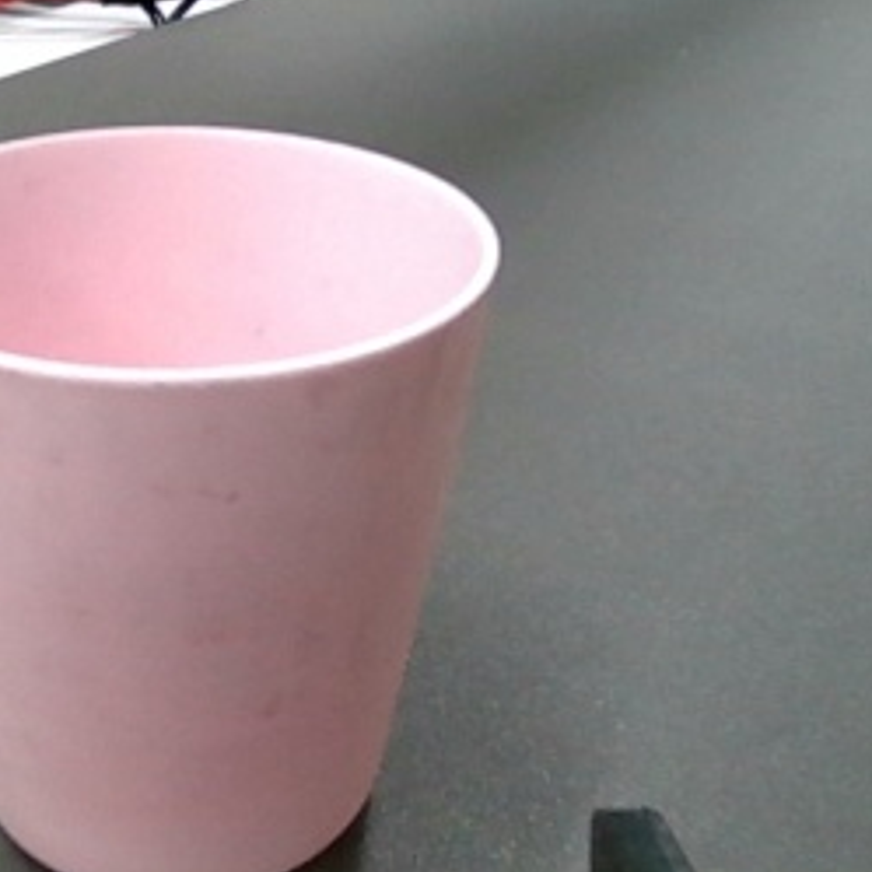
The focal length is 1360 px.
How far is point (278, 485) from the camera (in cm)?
13.3
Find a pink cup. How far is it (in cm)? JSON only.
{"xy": [194, 579], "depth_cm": 13.8}
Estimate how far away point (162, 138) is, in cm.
18.8
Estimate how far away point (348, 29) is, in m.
0.608
